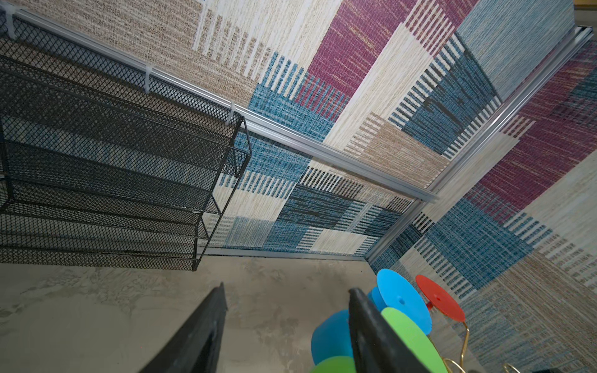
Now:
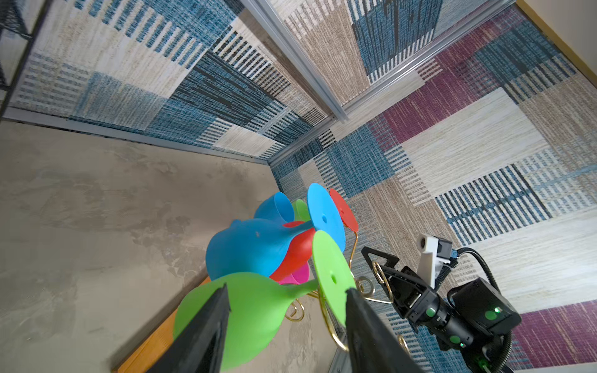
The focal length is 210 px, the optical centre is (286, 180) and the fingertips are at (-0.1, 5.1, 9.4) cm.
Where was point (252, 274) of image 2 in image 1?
[342, 357]
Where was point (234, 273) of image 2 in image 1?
[329, 358]
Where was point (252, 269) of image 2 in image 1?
[342, 354]
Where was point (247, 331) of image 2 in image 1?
out of view
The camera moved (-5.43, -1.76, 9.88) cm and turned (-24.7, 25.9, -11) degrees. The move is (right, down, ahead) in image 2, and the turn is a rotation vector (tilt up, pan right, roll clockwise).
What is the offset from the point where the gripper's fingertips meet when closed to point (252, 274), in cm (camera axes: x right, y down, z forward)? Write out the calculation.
Match in image 1: (342, 357)
Lens distortion: small, but non-square pixels can throw off triangulation
Estimated depth ≈ 21.7 cm
Right of the camera ≈ -3.5 cm
Down from the camera ≈ 9.1 cm
Offset = (right, down, depth) − fingertips = (-3.5, 9.1, 21.7) − (-0.1, 5.1, 9.4) = (-3.4, 4.0, 12.3) cm
Is that point where the fingertips would close? no
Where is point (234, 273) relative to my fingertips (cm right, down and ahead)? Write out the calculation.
Match in image 1: (329, 358)
Lens distortion: small, but non-square pixels can throw off triangulation
Estimated depth ≈ 22.1 cm
Right of the camera ≈ -5.5 cm
Down from the camera ≈ 9.2 cm
Offset = (right, down, depth) − fingertips = (-5.5, 9.2, 22.1) − (-0.1, 5.1, 9.4) = (-5.4, 4.1, 12.7) cm
Is that point where the fingertips would close? no
